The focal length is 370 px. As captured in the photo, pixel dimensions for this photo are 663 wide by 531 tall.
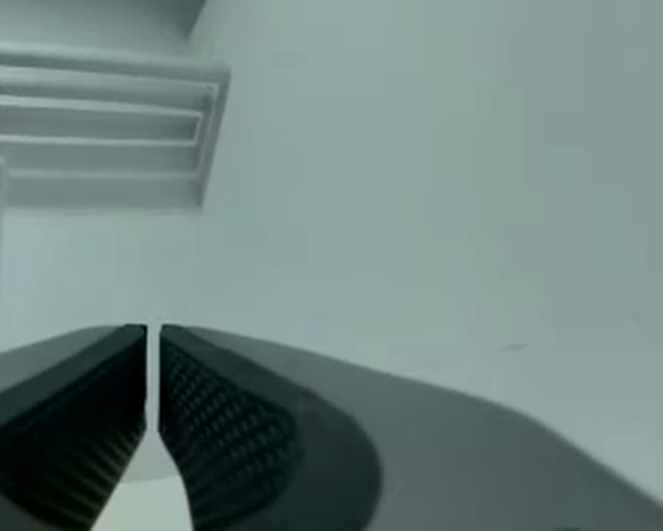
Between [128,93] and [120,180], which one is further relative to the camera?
[120,180]

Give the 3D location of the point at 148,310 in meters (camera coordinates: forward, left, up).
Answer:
(1.395, 0.683, -0.208)

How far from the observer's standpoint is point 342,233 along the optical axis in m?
0.93

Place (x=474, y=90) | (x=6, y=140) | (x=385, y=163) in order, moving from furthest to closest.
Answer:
(x=6, y=140) → (x=385, y=163) → (x=474, y=90)

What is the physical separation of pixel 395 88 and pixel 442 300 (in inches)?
15.77

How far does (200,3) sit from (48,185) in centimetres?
128.2

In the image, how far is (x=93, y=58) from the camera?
896 mm

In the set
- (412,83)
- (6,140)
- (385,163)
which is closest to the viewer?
(412,83)

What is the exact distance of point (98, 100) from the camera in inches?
43.81

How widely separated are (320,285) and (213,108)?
844mm

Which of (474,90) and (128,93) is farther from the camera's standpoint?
(128,93)

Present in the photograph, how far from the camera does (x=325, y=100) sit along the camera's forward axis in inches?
35.07

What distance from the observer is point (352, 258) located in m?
0.91

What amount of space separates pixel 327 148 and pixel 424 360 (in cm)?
50.5

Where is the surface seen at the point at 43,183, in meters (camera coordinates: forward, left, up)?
(1.153, 1.096, 0.266)

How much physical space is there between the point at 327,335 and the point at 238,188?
0.60m

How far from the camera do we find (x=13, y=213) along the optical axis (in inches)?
42.22

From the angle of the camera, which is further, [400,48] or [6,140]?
[6,140]

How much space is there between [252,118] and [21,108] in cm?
97.4

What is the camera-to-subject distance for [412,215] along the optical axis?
76.5 centimetres

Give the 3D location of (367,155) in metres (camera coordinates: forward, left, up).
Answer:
(0.825, -0.085, 0.226)

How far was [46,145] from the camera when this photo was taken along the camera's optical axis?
115.9cm

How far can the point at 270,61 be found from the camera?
1.03 metres
